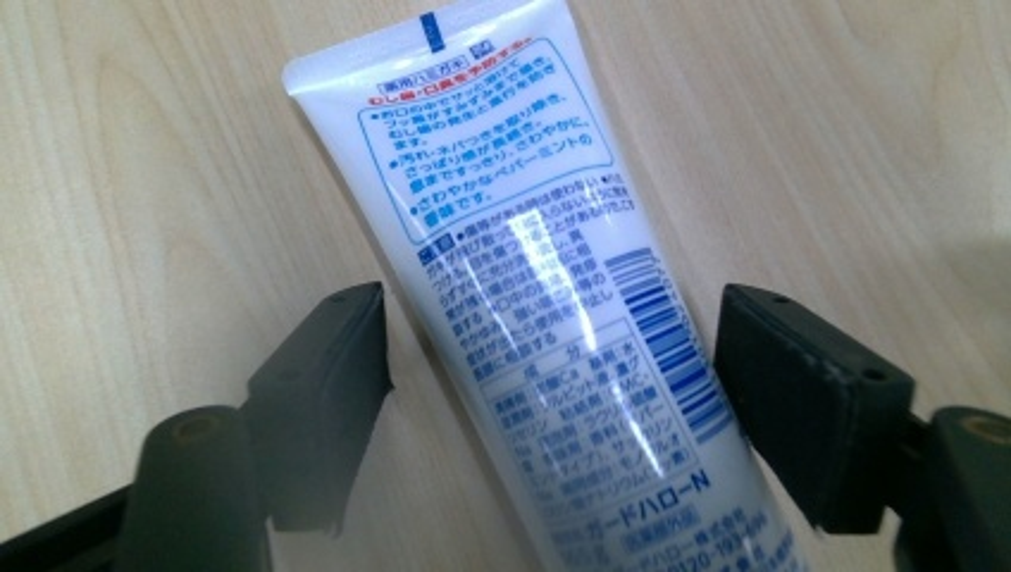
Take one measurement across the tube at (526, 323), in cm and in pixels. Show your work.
True size ≈ 4.2 cm
Endpoints: (443, 359), (665, 265)
Size in pixels = √((665 - 443)² + (359 - 265)²) = 241 px
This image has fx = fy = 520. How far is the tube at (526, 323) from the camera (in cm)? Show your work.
Depth = focal length · true size / size in pixels = 520 · 4.2 / 241 = 9.1 cm
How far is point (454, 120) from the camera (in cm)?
9.8
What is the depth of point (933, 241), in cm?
11.9
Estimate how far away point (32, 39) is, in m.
0.12
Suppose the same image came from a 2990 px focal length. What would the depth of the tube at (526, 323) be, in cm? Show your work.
Depth = focal length · true size / size in pixels = 2990 · 4.2 / 241 = 52.1 cm
